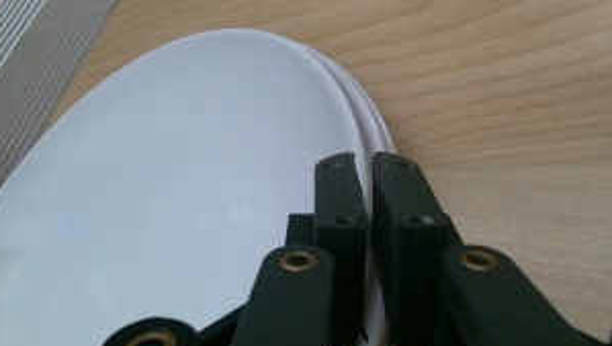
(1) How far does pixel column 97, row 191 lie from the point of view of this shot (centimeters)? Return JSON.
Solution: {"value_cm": 21.0}
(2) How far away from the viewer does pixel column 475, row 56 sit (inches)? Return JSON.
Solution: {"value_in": 6.0}
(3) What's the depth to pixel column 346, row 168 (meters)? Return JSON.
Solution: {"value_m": 0.097}
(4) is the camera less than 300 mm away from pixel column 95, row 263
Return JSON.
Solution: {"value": true}
